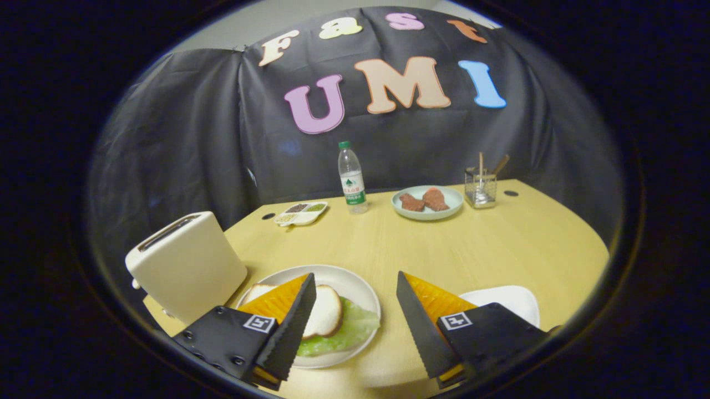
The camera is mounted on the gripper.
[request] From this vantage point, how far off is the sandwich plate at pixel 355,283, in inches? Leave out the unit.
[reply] 9.8
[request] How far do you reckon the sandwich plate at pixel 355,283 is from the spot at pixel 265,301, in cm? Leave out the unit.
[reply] 17.9
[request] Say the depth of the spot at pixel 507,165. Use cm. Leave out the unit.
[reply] 60.8
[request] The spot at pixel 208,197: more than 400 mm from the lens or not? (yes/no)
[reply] Yes.
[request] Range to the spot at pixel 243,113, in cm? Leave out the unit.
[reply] 76.4
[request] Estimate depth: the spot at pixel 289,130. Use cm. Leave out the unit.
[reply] 81.5
